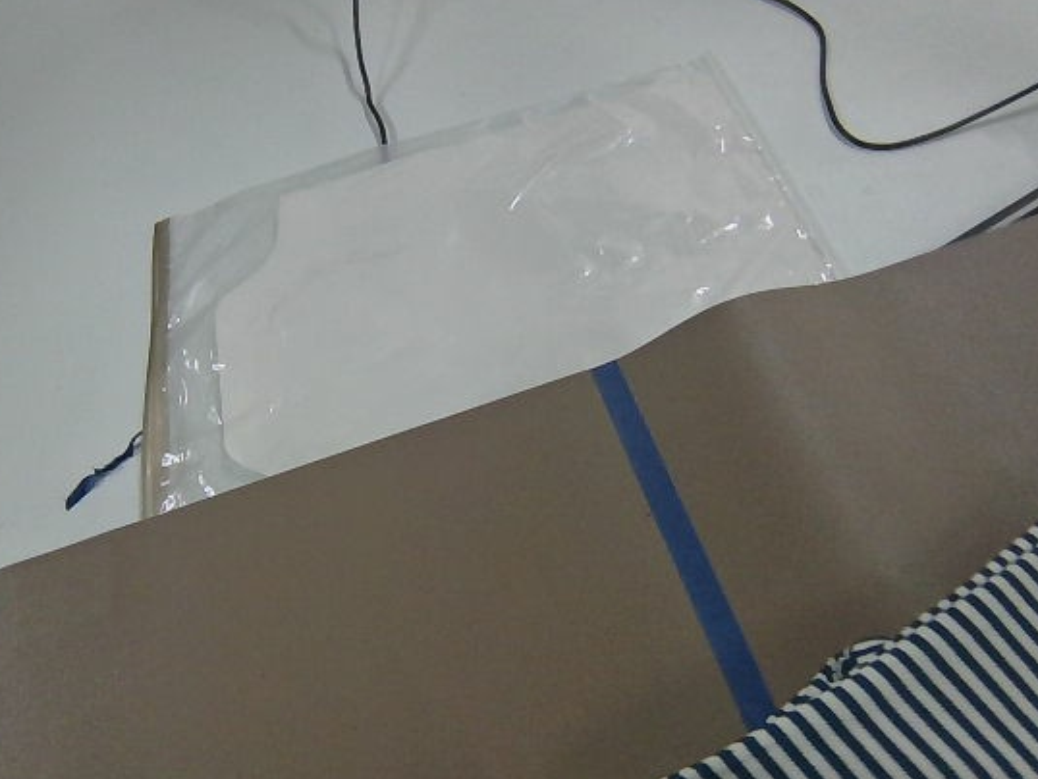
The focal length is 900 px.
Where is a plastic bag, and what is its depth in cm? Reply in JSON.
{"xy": [359, 299], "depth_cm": 51.8}
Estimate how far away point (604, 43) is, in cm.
59.7
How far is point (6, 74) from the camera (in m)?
0.732
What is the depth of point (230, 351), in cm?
51.9
